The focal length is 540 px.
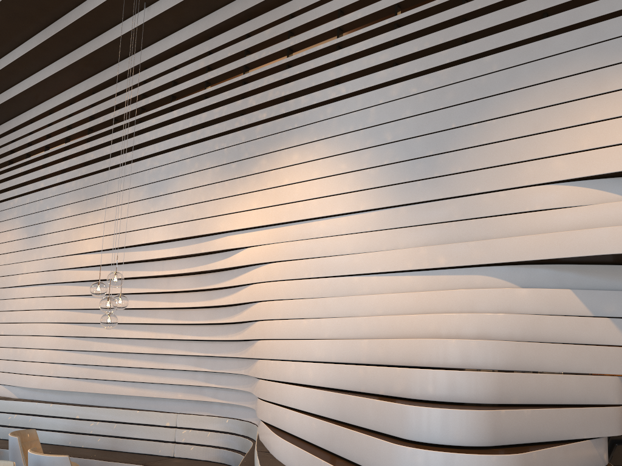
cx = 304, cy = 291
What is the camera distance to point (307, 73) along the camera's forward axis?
16.7 ft

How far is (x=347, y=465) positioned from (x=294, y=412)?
1048mm

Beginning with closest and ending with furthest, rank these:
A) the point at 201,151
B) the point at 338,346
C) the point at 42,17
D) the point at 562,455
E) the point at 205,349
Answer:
the point at 562,455 < the point at 338,346 < the point at 201,151 < the point at 205,349 < the point at 42,17

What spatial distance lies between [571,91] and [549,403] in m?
2.08

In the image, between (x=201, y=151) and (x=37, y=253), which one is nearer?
(x=201, y=151)

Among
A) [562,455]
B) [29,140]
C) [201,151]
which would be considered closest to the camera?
[562,455]

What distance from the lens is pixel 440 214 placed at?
13.3ft

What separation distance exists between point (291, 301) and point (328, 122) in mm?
1633

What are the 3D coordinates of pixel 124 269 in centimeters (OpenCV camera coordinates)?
(-219, -27, 652)

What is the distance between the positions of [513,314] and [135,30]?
18.1 ft

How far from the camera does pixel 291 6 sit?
17.5ft

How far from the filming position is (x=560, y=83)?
362cm

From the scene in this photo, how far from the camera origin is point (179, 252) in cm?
588

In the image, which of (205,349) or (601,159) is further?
(205,349)

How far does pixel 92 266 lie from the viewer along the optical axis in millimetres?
6891

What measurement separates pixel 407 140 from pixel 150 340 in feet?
13.1

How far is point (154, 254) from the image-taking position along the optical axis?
20.1 feet

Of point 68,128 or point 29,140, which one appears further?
point 29,140

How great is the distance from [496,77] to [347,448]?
283 cm

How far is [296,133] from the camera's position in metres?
4.99

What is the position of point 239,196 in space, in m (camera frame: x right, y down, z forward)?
(-0.65, -0.94, 5.34)

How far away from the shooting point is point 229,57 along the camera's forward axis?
5855 mm

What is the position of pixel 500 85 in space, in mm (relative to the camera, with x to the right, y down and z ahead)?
(1414, -1485, 3874)
